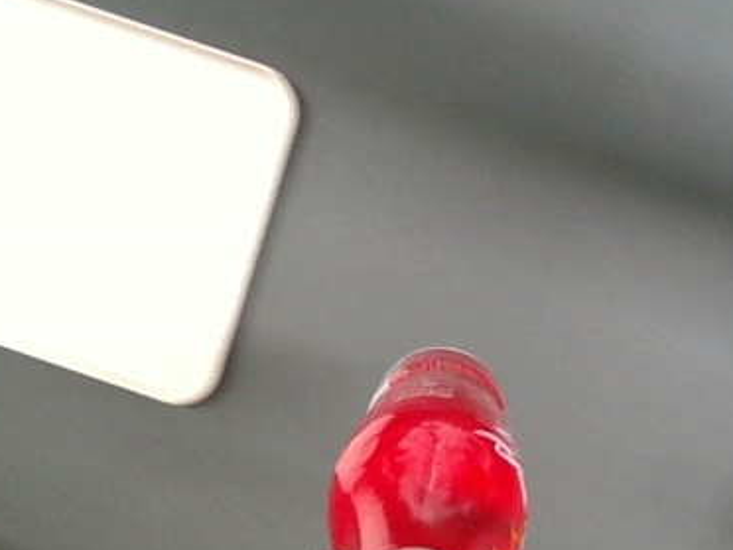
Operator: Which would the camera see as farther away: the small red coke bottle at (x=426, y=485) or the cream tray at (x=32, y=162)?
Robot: cream tray
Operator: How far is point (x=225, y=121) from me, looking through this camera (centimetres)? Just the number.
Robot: 60.3
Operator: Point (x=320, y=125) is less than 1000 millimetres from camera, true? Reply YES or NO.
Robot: YES
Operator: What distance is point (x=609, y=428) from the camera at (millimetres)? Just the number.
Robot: 571
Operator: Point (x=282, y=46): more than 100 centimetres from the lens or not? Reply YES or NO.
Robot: NO
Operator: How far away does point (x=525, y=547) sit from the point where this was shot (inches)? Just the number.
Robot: 23.0
